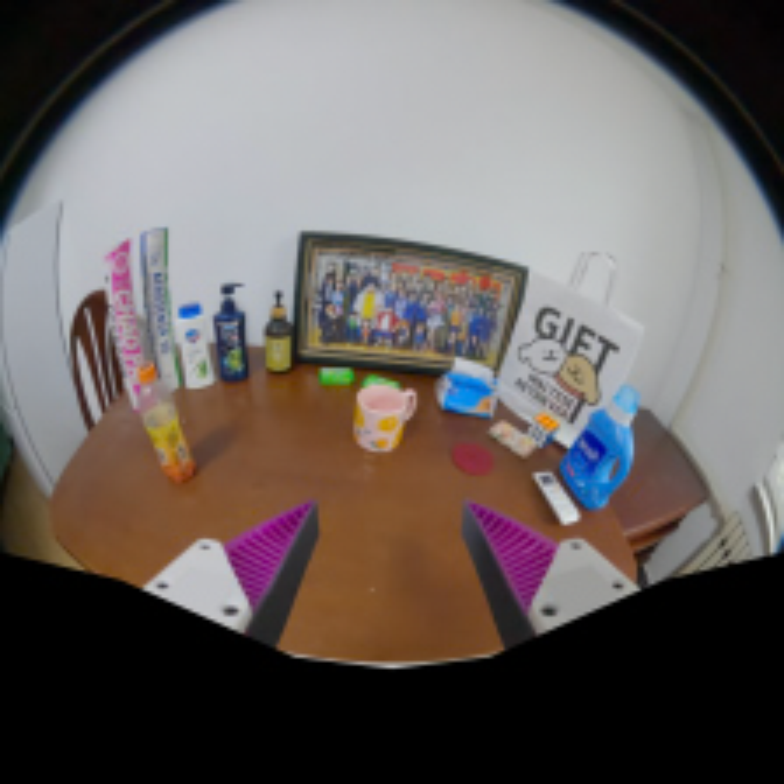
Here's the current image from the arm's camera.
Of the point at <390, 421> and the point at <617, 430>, the point at <617, 430> is higher.
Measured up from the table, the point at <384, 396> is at 7.7 cm.
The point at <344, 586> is 0.0 cm above the table.
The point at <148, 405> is 16.6 cm above the table.
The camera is 41.2 cm above the table.
